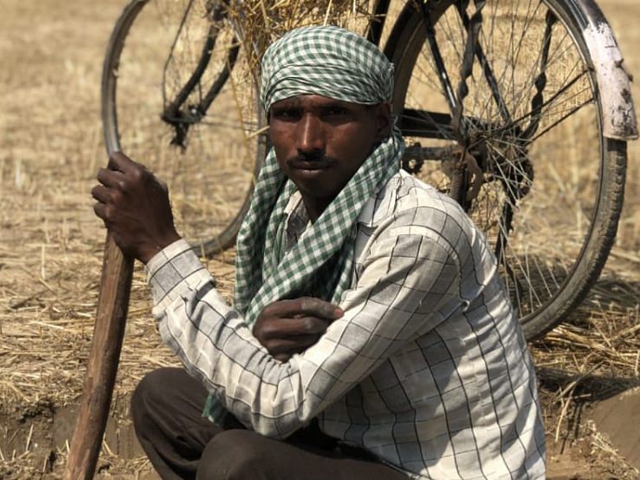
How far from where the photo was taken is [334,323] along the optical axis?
2.17 meters

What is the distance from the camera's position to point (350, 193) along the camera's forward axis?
222cm

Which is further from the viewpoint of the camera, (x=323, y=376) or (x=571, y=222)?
(x=571, y=222)

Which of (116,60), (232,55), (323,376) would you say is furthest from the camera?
(116,60)

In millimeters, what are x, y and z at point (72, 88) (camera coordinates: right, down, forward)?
(-1974, -1215, 8993)

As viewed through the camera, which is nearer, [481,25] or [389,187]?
[389,187]

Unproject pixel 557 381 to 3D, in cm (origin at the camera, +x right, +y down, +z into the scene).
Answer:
(74, 44, 350)

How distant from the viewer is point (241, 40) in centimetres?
372

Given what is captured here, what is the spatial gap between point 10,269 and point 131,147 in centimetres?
227

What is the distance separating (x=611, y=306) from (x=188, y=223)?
1.90 m

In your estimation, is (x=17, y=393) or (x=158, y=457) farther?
(x=17, y=393)

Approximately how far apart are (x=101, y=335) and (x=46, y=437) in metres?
0.97

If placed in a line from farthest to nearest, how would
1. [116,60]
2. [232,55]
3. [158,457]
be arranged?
[116,60] → [232,55] → [158,457]

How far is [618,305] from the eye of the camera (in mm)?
4042

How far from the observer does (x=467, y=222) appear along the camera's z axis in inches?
88.4

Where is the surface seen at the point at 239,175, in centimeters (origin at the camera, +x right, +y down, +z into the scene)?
(-42, -34, 588)

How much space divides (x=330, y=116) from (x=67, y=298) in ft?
6.63

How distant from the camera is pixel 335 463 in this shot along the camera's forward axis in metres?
2.34

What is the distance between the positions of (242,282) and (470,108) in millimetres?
1287

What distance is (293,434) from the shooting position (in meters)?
2.49

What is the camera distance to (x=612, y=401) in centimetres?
344

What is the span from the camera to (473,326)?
228 centimetres

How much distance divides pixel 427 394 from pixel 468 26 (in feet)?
5.15
